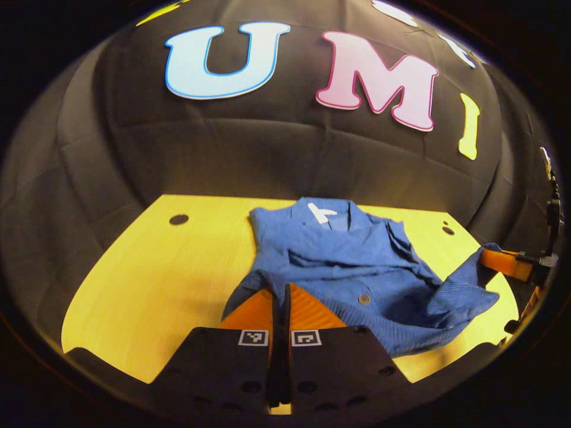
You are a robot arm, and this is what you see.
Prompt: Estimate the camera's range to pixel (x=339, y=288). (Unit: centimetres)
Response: Its depth is about 27.4 cm.

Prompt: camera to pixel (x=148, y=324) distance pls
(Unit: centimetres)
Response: Approximately 17.3 cm.

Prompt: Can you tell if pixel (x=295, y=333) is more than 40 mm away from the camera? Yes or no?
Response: Yes.

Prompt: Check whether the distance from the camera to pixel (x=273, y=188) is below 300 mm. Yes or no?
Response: No.

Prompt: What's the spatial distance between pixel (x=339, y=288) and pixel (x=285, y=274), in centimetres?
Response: 9.1 cm

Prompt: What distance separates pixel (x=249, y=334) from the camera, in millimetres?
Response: Approximately 71 mm.

